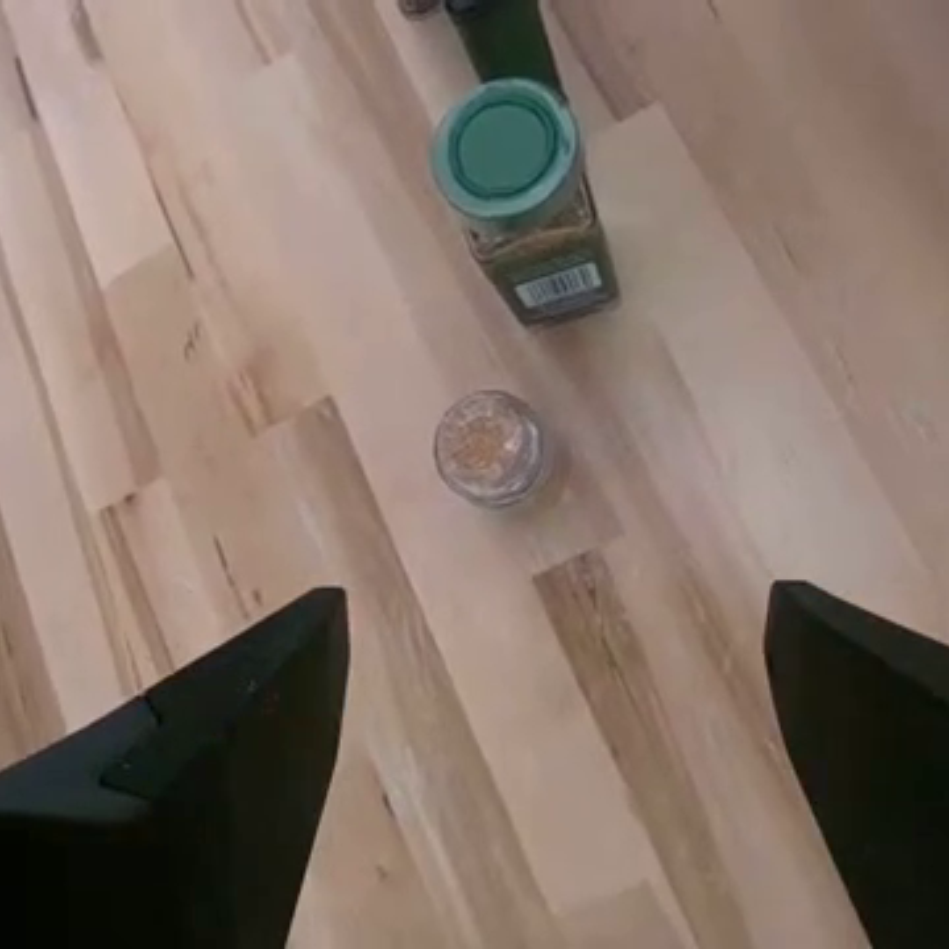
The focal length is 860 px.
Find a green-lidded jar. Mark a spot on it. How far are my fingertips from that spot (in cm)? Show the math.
Where the fingertips would meet: at (567, 622), depth ~ 10.9 cm
Green-lidded jar: at (510, 141), depth ~ 25.4 cm
Forward = object depth - fingertip depth = 25.4 - 10.9 = 14.5 cm
Right of the fingertips ~ -0.3 cm
Down from the fingertips ~ -11.8 cm
Straight-line distance = sqrt(forward**2 + right**2 + down**2) = sqrt(14.5**2 + (-0.3)**2 + (-11.8)**2) = 18.7 cm
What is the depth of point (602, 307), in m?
0.343
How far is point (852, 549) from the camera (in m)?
0.315
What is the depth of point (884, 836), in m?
0.081
